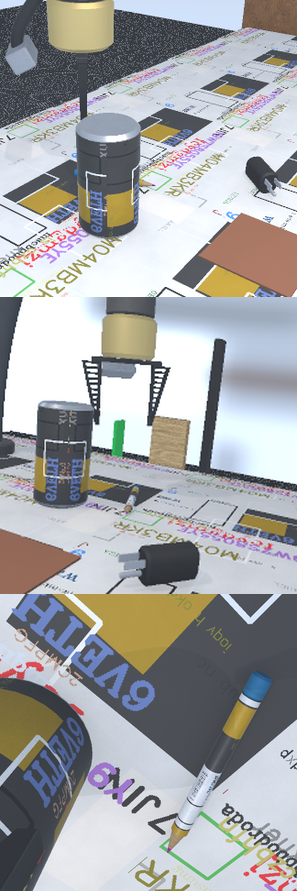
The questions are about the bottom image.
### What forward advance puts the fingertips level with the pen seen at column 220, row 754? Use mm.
Approximately 87 mm.

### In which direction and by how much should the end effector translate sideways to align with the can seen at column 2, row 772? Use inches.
Maybe 2.2 in to the left.

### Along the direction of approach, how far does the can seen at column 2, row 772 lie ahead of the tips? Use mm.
I'd say 30 mm.

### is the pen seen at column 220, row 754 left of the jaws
no

